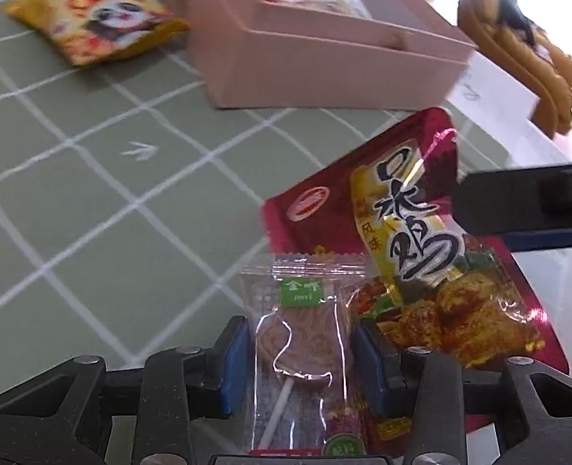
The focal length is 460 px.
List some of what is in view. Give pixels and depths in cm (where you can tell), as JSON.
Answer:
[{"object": "open pink box", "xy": [297, 57], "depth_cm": 24.8}, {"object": "clear-wrapped lollipop packet", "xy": [297, 342]}, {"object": "red chicken-snack packet", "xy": [396, 206], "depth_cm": 17.4}, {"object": "yellow panda packet", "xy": [99, 17], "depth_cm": 22.8}]

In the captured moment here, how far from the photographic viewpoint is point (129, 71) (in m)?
0.245

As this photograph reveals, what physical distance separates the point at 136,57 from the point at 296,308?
192 millimetres

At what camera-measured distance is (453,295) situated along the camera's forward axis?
144 mm

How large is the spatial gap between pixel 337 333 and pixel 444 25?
0.299 meters

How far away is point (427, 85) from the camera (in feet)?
1.068

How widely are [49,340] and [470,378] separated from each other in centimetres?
13.2

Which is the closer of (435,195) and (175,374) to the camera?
(175,374)

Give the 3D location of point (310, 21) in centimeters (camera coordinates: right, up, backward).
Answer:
(1.3, 11.4, -23.2)

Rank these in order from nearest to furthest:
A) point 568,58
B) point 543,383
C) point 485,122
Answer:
point 543,383 → point 485,122 → point 568,58

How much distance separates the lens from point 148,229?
18.8cm

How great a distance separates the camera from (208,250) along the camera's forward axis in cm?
19.2

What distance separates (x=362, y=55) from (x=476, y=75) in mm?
252

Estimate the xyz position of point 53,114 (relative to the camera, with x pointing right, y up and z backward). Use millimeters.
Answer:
(-116, 58, -204)

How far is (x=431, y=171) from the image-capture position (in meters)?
0.172

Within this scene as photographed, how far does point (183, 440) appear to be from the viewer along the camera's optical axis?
0.222 feet

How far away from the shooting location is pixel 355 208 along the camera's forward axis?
0.612ft

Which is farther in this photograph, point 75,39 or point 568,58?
point 568,58
